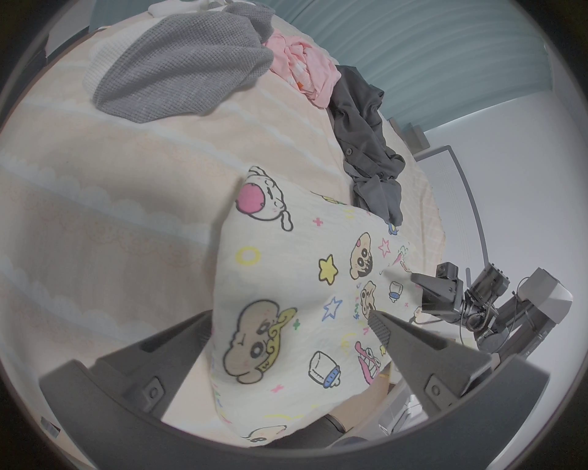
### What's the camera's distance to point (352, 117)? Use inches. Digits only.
9.7

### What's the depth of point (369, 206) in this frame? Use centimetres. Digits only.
23.0

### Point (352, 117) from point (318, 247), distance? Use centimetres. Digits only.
28.5

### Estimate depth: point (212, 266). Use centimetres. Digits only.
11.2

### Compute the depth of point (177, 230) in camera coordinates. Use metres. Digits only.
0.101

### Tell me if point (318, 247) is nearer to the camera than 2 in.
No.

